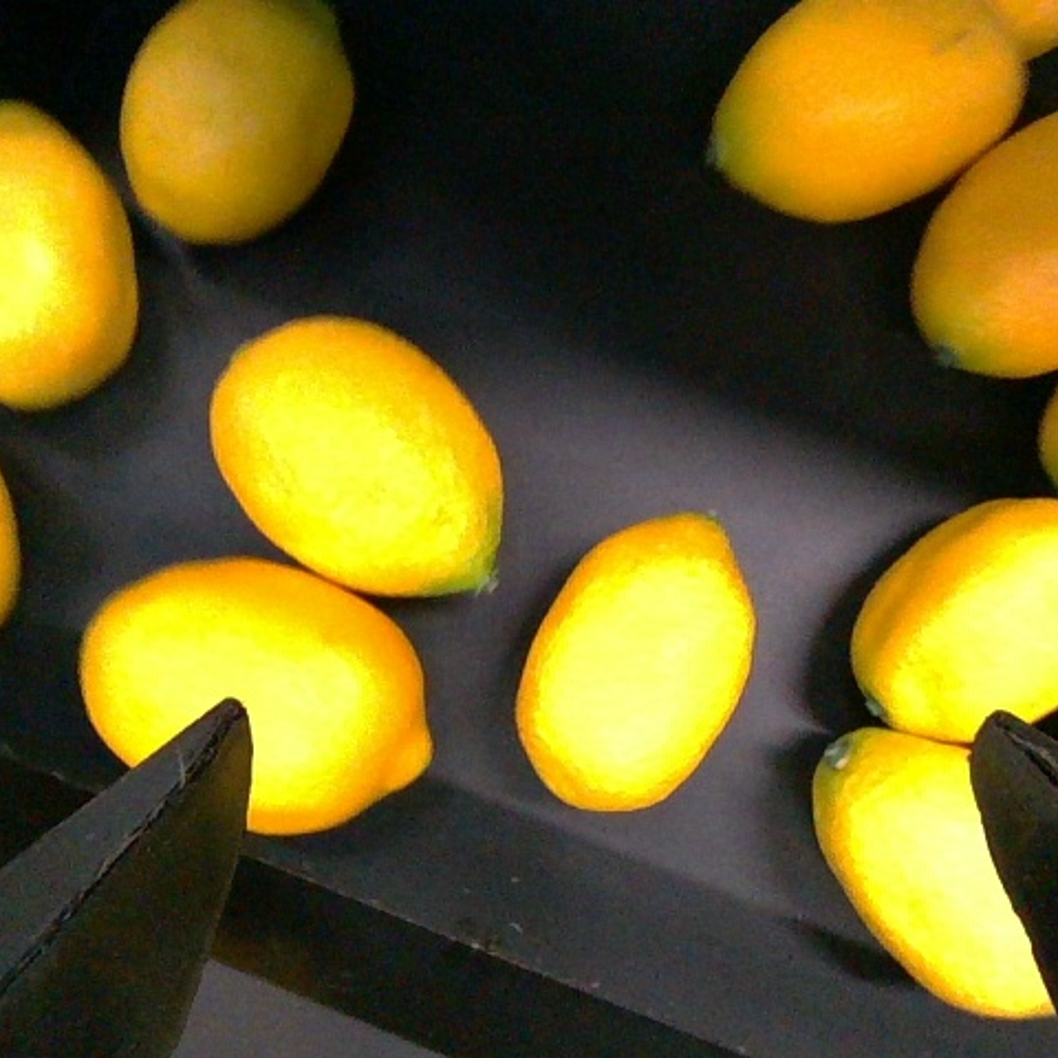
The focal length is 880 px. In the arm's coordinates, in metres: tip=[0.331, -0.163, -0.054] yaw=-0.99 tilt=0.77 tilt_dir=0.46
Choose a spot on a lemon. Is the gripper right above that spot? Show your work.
Lemon: pixel (635, 655)
Going straight down, the gripper lands at: (494, 742)
Offset right in the picture ≈ 0.028 m
Offset up in the picture ≈ 0.021 m
Picture right, in the arm's axes = (cos(yaw), sin(yaw)) = (cos(-0.99), sin(-0.99)) = (0.549, -0.836)
Picture up, in the arm's axes = (-sin(yaw), cos(yaw)) = (0.836, 0.549)
Move = offset right × picture right + offset up × picture up = 0.028 × (0.549, -0.836) + 0.021 × (0.836, 0.549) = (0.033, -0.012) m
Goal = tip + move = (0.331, -0.163) + (0.033, -0.012) = (0.364, -0.175) m
Distance to move = √(0.033² + (-0.012)²) = 0.035 m
Lined up (within 0.02 m)? 0.035 ≥ 0.02, so no
